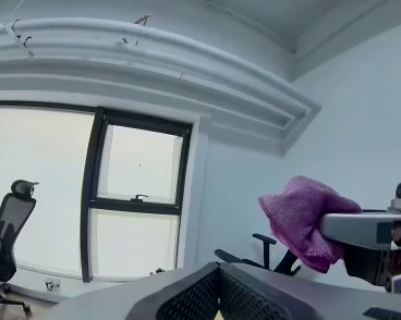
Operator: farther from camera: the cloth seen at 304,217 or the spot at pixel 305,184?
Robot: the spot at pixel 305,184
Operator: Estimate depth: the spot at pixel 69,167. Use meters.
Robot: approximately 1.40 metres
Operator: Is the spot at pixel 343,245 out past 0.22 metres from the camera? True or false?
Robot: false
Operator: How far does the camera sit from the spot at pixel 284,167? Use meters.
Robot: approximately 1.68 metres
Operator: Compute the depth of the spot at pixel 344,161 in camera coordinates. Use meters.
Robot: approximately 1.05 metres
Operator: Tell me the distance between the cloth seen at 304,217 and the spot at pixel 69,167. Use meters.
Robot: approximately 1.86 metres
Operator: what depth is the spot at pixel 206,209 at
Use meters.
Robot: approximately 1.40 metres
